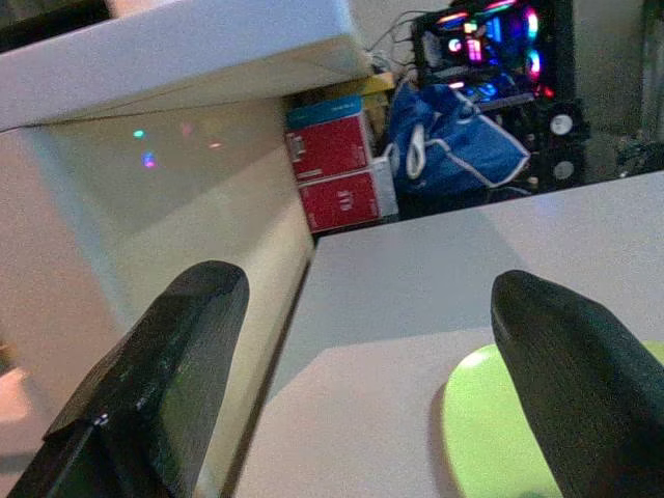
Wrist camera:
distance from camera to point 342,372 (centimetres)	40.9
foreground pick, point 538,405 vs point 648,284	point 538,405
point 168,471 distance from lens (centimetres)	6.4
